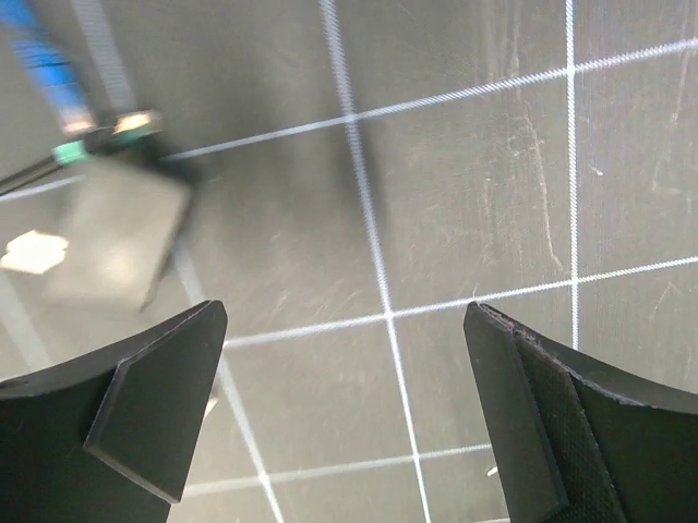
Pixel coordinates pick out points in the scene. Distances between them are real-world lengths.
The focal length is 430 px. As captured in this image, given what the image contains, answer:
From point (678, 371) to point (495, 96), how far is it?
207mm

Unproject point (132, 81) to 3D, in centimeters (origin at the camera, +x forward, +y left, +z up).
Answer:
(20.7, 10.7, 8.8)

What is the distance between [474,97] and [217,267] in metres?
0.16

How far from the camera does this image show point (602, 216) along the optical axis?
22.8cm

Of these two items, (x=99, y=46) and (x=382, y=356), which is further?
(x=382, y=356)

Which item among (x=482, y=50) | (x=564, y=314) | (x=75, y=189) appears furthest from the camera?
(x=564, y=314)

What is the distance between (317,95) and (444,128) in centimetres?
6.5

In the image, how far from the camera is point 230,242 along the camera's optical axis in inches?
9.29

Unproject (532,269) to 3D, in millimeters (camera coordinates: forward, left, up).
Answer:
(239, -102, -5)

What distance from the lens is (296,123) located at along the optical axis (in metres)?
0.21

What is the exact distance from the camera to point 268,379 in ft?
0.88

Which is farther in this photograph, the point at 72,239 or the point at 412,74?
the point at 72,239

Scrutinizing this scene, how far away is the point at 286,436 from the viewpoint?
284mm

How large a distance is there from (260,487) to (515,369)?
0.26 m

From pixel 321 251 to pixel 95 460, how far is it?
17.0 centimetres

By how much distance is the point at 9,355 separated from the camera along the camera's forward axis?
0.869ft

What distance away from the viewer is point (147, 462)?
0.09m

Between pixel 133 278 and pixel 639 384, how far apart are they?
9.66 inches

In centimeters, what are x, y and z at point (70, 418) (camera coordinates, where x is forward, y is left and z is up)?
(6.8, 4.5, -2.5)

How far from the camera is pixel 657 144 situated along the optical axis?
214 millimetres

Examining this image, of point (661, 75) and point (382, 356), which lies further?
point (382, 356)

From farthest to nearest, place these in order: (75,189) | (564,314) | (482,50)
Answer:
1. (564,314)
2. (75,189)
3. (482,50)

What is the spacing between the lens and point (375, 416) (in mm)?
277
